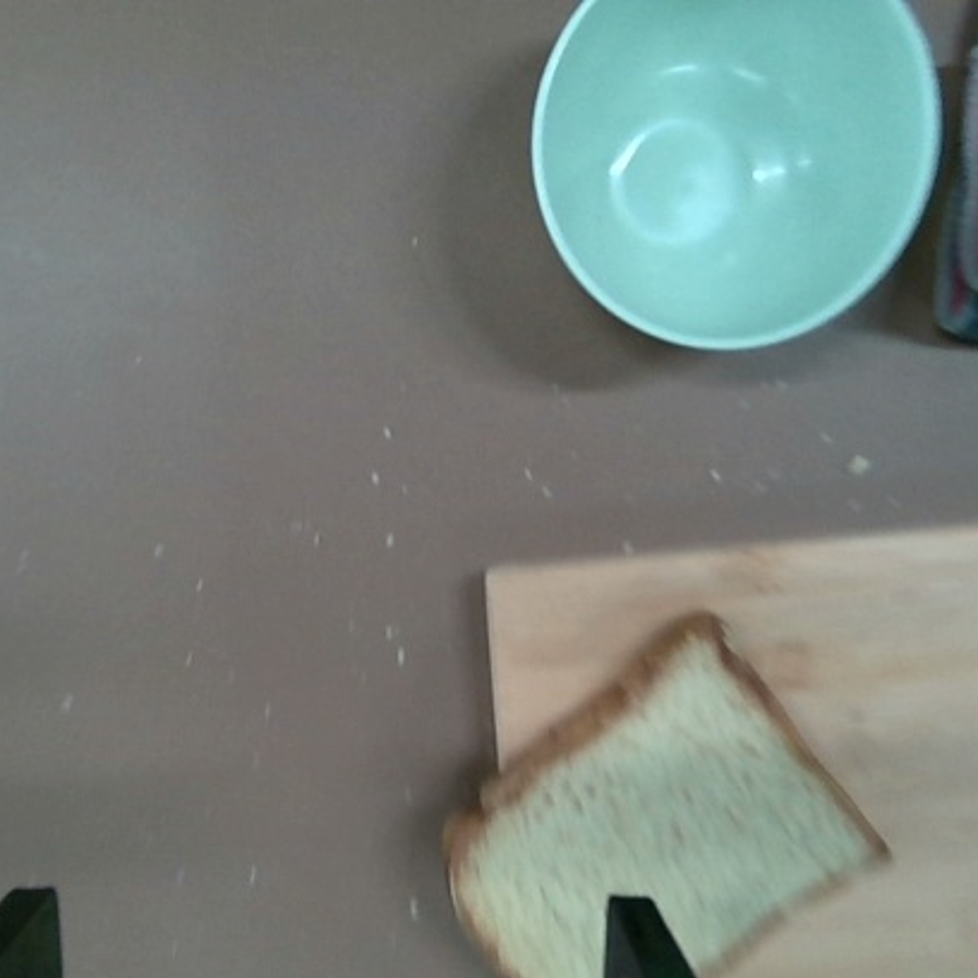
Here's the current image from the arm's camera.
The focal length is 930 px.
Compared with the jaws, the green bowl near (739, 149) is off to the right.
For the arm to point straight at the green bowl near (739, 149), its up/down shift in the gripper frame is 18.6 cm up.
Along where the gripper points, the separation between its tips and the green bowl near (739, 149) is 16.7 cm.
